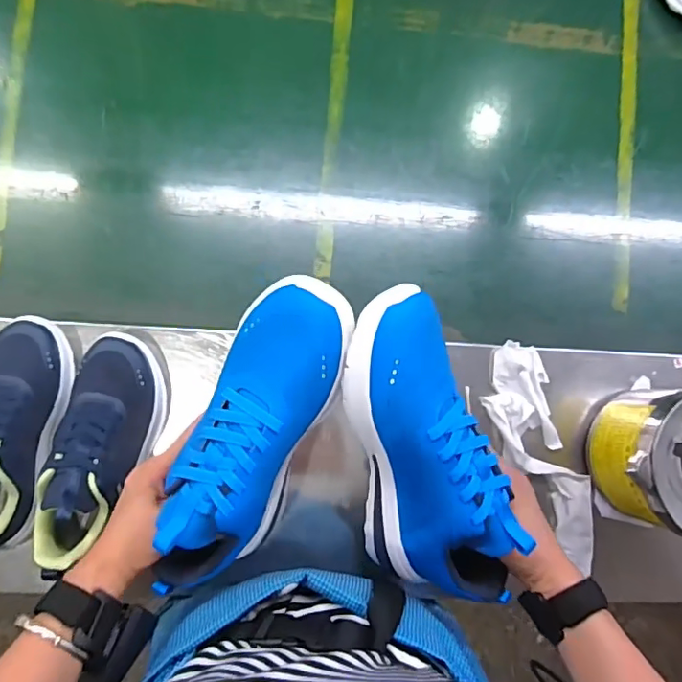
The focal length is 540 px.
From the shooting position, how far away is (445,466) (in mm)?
389

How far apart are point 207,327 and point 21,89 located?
12.77 inches

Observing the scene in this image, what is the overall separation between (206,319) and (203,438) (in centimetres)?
22.8

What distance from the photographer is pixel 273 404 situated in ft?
1.278

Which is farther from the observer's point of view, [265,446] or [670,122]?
[670,122]

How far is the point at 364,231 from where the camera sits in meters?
0.605

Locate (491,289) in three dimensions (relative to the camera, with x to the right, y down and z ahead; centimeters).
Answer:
(17.5, -5.9, 62.9)

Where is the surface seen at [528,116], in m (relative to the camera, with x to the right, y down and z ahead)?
(0.220, -0.264, 0.637)

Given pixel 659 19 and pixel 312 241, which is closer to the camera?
pixel 312 241

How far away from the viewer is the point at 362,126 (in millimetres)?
613

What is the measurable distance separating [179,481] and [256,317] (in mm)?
133

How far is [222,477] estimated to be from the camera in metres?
0.386

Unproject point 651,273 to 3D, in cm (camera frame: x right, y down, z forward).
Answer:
(36.5, -7.9, 63.7)

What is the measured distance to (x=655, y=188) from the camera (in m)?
0.648

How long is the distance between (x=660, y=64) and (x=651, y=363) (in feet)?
1.203

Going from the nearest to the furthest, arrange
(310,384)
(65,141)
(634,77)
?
(310,384), (65,141), (634,77)

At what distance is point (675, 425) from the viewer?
0.489 m

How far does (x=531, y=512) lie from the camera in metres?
0.441

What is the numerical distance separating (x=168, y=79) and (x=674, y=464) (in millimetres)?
642

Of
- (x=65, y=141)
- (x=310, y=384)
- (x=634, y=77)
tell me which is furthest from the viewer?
(x=634, y=77)

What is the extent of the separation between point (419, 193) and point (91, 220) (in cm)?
36.1

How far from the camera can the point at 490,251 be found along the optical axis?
62.4 cm

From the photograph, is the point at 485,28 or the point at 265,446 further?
the point at 485,28
